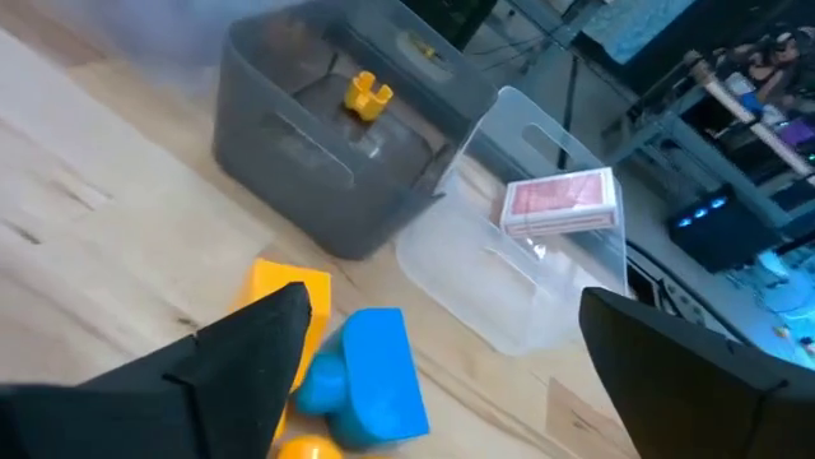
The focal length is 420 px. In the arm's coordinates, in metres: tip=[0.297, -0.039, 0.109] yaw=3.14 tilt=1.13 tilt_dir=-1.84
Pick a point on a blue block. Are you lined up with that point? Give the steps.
Blue block: pixel (380, 364)
Spot straight below the gripper: (302, 417)
Error right in the image ≈ 0.028 m
Error up in the image ≈ 0.024 m
Image right, in the arm's axes = (cos(yaw), sin(yaw)) = (cos(3.14), sin(3.14)) = (-1.000, 0.002)
Image up, in the arm's axes = (-sin(yaw), cos(yaw)) = (-0.002, -1.000)
Move = error right · image right + error up · image up = 0.028 · (-1.000, 0.002) + 0.024 · (-0.002, -1.000) = (-0.028, -0.024) m
New position = tip + move = (0.297, -0.039) + (-0.028, -0.024) = (0.269, -0.063) m
Distance to move = √((-0.028)² + (-0.024)²) = 0.037 m
Lined up (within 0.02 m)? 0.037 ≥ 0.02, so no
